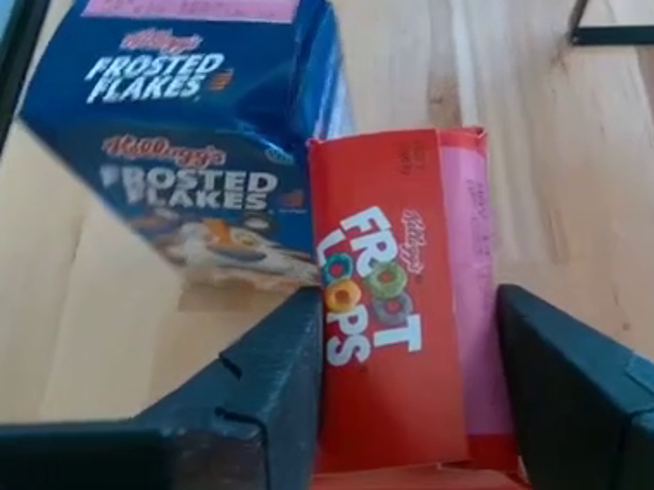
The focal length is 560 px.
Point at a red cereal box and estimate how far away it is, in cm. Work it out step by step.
Pixel: (415, 406)
Edges: (327, 312), (490, 309)
Size in pixels = sqrt((490 - 327)^2 + (312 - 309)^2) = 163 px
Real size ≈ 2.8 cm
Depth = focal length * real size / size in pixels = 560 * 2.8 / 163 = 9.6 cm
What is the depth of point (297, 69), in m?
0.12
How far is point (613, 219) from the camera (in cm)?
21.6
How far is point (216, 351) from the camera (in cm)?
21.0
